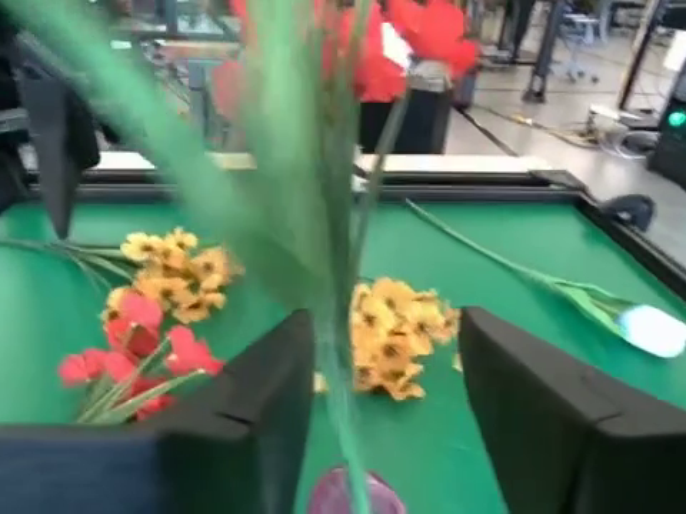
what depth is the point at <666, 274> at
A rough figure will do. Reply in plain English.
Somewhere near 48 cm.
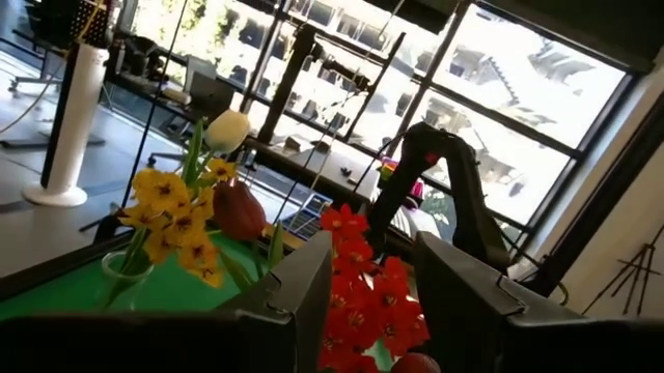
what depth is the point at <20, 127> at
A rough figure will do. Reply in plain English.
Somewhere near 266 cm.
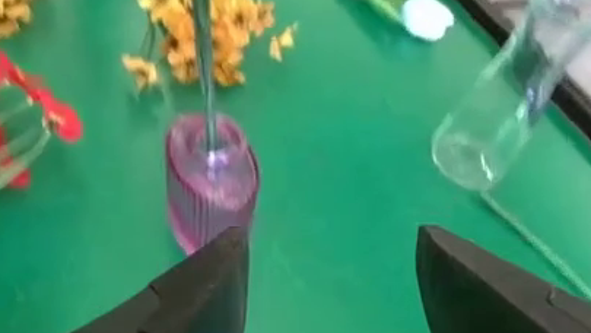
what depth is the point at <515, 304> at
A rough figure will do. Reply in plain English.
Somewhere near 7 cm.
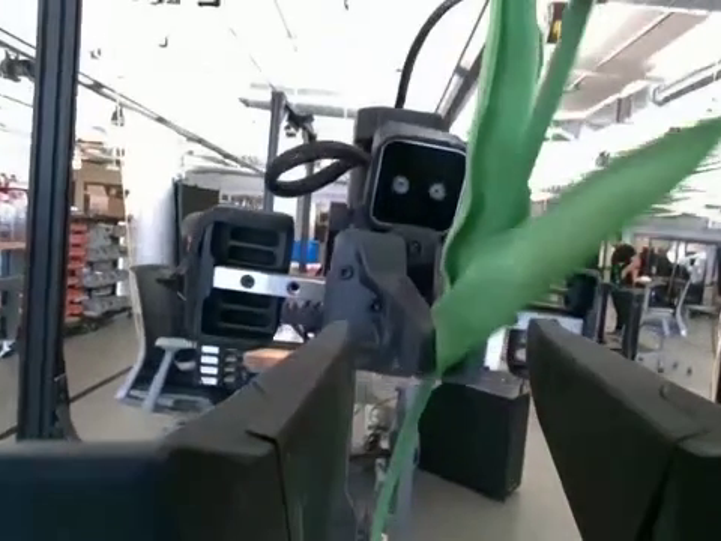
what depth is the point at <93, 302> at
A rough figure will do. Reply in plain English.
Somewhere near 536 cm.
